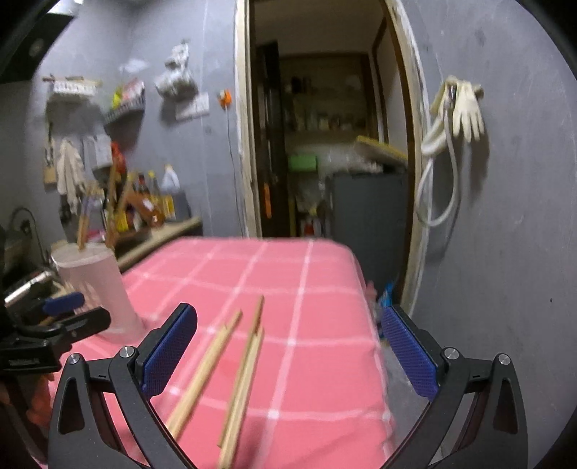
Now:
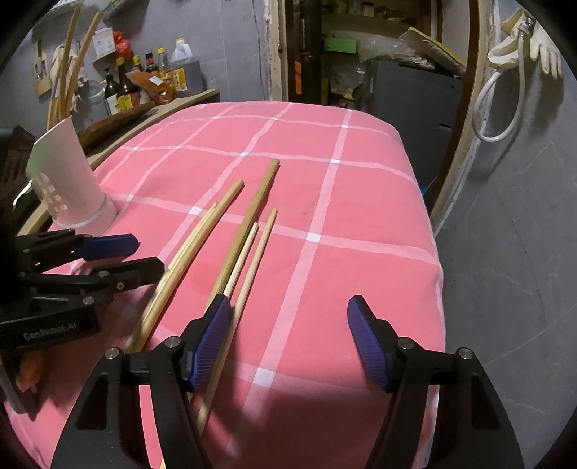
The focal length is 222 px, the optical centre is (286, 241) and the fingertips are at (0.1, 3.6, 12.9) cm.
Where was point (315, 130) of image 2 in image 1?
[285, 266]
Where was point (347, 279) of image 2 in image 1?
[315, 362]
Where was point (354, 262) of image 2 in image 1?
[319, 352]
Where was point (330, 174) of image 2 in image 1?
[299, 300]
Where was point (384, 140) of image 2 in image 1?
[336, 264]
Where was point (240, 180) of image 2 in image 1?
[239, 310]
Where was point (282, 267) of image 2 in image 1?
[273, 361]
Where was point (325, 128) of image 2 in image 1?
[293, 263]
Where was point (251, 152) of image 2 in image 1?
[242, 286]
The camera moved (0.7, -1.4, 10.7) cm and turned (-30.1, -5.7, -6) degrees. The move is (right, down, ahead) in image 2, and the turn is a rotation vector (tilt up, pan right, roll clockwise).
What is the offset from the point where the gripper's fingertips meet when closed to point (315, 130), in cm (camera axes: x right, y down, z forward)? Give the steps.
Match in image 1: (285, 266)
Lens distortion: too large to triangulate
Estimated depth ≈ 27.4 cm
Right of the camera ≈ 3.9 cm
Down from the camera ≈ -15.1 cm
From the fingertips = (right, down, depth) − fingertips = (3.9, -15.1, 27.4) − (0.1, 3.6, 12.9) = (3.8, -18.7, 14.5) cm
Would closing now pinch that exact spot? no
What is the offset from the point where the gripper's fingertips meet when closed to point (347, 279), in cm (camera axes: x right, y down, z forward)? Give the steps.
Match in image 1: (315, 362)
Lens distortion: too large to triangulate
Estimated depth ≈ 13.7 cm
Right of the camera = (x − centre x) × depth / focal length = (347 − 286) × 13.7 / 222 = 3.8 cm
Down from the camera = (y − centre y) × depth / focal length = (279 − 241) × 13.7 / 222 = 2.3 cm
From the fingertips = (right, down, depth) − fingertips = (3.8, 2.3, 13.7) − (0.1, 3.6, 12.9) = (3.7, -1.3, 0.8) cm
Would closing now pinch that exact spot? maybe
